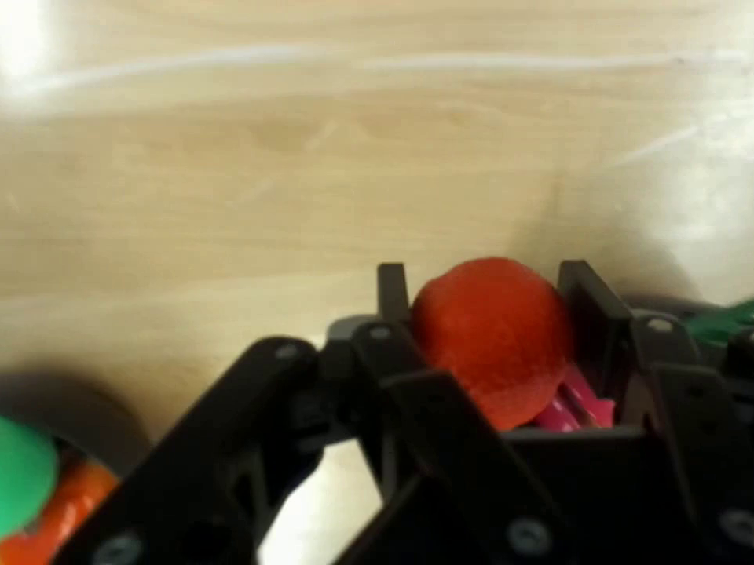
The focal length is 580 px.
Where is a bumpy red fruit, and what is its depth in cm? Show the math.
Location: (490, 320)
Edge pixels: (442, 276), (555, 388)
Span in the image = sqrt((555 - 442)^2 + (388 - 276)^2) = 159 px
Physical span: about 4.0 cm
Depth = focal length * physical span / span in the image = 580 * 4.0 / 159 = 14.6 cm
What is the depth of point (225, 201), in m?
0.281
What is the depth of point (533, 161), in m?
0.274
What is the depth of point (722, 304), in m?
0.304
